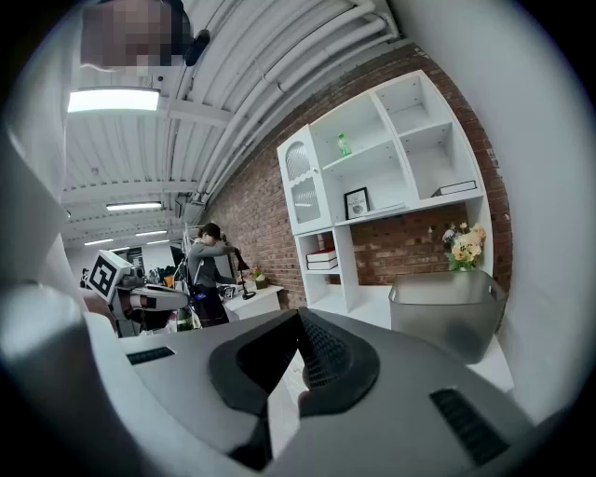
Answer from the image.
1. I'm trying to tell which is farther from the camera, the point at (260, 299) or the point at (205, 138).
point at (205, 138)
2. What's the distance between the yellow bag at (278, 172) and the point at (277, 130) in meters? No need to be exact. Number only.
Not visible.
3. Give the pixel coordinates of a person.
(207, 265)
